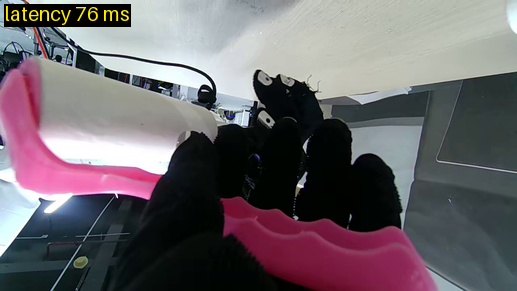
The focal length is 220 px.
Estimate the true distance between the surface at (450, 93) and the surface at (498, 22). 31.0 cm.
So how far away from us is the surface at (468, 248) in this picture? 38.4 cm.
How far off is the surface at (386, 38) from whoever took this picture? 28.8 cm.
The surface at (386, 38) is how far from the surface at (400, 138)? 36.2 cm.
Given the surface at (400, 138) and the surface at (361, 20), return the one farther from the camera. The surface at (400, 138).
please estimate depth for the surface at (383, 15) 24.3 cm.
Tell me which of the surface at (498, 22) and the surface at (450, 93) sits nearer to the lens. The surface at (498, 22).
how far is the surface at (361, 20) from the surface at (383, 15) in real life 2.4 cm.
